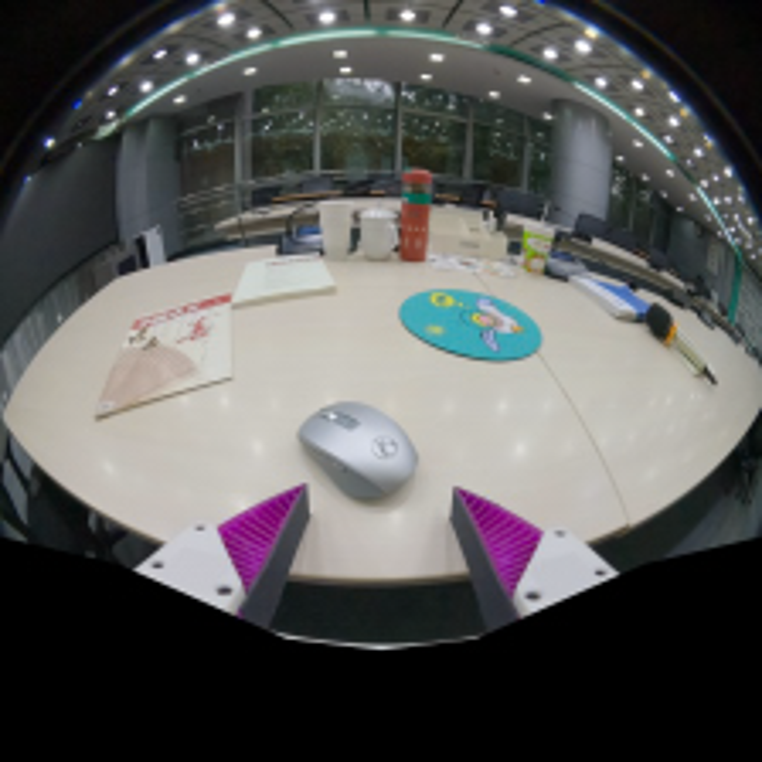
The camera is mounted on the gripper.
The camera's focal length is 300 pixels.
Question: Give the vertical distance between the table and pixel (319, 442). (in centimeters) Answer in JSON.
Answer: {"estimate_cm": 2.8}

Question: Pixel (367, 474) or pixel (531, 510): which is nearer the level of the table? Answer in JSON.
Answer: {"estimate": "pixel (531, 510)"}

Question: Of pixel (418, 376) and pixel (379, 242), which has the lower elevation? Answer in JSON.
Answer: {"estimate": "pixel (418, 376)"}

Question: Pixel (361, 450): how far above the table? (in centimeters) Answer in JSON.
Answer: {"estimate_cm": 3.2}

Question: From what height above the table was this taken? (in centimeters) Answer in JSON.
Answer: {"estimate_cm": 19.6}

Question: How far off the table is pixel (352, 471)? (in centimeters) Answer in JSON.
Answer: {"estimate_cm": 2.5}

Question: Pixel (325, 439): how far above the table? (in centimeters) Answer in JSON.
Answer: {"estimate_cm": 3.0}

